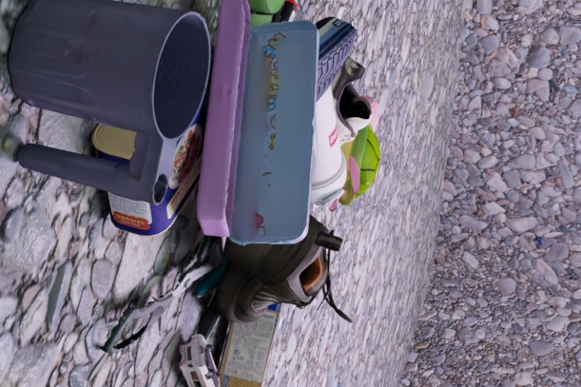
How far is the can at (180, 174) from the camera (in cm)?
71.3
